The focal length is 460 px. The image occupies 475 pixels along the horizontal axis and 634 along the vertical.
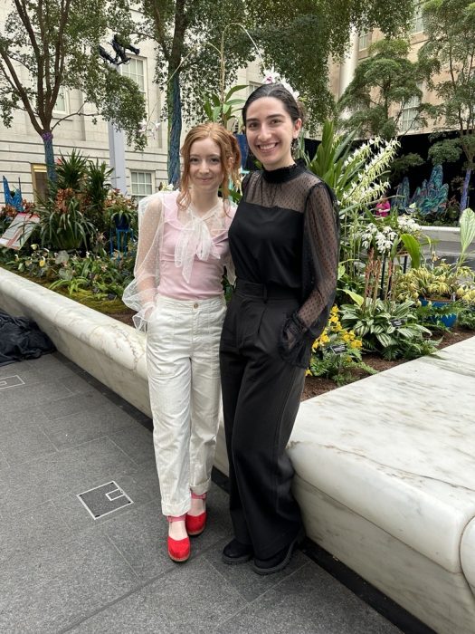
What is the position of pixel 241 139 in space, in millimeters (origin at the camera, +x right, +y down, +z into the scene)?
(30, -1464, 3814)

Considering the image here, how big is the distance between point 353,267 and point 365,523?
2693mm

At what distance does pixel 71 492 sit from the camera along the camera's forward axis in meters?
2.38

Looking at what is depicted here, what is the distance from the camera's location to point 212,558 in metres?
1.96

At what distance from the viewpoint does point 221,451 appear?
2.36 m

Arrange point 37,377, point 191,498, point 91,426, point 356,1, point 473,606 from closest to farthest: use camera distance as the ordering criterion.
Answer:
point 473,606 → point 191,498 → point 91,426 → point 37,377 → point 356,1

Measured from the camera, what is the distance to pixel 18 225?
7004 millimetres

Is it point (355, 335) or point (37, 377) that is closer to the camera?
point (355, 335)

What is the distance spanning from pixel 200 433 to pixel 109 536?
24.3 inches

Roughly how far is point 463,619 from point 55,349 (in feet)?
13.5

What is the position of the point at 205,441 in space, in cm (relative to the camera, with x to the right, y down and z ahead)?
(-14, 56, 206)

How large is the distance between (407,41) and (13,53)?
15.9m

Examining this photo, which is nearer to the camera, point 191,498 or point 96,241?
point 191,498

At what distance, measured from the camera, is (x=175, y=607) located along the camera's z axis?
67.3 inches

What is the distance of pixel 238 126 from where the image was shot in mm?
3830

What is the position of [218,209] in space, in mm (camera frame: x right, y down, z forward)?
(-79, -443, 1906)

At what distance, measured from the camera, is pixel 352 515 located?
166cm

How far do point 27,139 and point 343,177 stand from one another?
1720cm

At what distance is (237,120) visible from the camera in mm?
3664

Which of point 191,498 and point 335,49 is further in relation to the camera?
point 335,49

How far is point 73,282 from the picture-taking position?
530cm

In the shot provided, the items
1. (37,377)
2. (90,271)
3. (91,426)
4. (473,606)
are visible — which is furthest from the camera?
(90,271)

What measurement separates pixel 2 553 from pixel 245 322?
146cm
